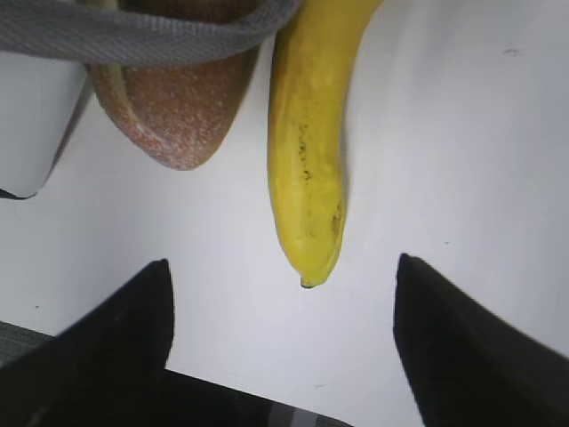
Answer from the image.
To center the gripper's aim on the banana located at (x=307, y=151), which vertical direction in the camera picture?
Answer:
Up.
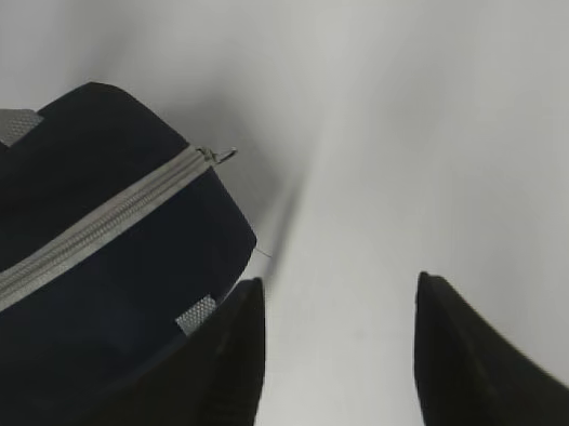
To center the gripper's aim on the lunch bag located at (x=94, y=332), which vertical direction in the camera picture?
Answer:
Down.
